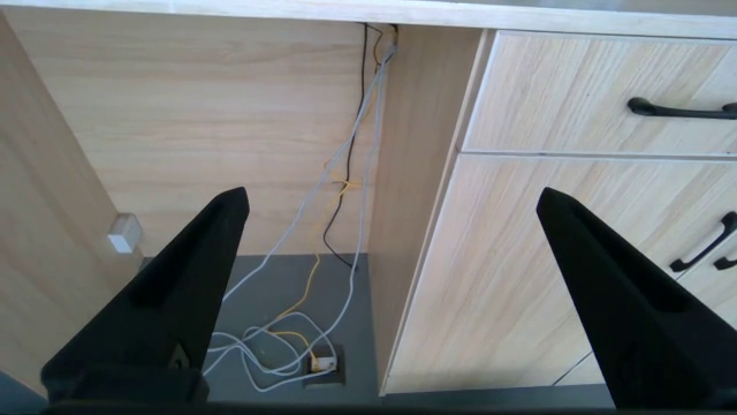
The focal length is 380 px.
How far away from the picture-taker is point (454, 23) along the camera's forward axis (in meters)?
0.293

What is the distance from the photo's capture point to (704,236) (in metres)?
0.512

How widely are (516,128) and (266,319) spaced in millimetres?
969

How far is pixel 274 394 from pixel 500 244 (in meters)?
0.795

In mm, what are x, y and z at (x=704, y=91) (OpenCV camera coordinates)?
(302, -120, 353)

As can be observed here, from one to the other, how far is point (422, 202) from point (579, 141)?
0.204 metres

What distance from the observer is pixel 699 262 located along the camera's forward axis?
21.85 inches

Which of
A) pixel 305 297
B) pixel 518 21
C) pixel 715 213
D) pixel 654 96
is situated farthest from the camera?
pixel 305 297

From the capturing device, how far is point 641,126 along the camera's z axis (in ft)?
1.234

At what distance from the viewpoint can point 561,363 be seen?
814 millimetres

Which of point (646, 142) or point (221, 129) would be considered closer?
point (646, 142)

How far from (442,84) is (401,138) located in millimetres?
255

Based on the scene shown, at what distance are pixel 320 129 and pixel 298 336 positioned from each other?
584 millimetres

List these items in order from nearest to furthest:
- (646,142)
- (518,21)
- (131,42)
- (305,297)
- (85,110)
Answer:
(518,21) < (646,142) < (131,42) < (85,110) < (305,297)

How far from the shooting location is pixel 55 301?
878mm

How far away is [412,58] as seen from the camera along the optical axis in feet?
1.985

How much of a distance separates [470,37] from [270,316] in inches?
39.46

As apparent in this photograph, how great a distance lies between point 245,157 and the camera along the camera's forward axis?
100.2 centimetres

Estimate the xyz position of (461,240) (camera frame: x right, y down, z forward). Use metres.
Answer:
(0.118, 0.023, 0.499)

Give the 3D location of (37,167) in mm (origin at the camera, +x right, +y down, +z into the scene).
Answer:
(-695, -119, 815)

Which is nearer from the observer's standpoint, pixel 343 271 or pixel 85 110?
pixel 85 110

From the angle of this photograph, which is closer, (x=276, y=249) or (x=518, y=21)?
(x=518, y=21)

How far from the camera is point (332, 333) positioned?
1.132 metres
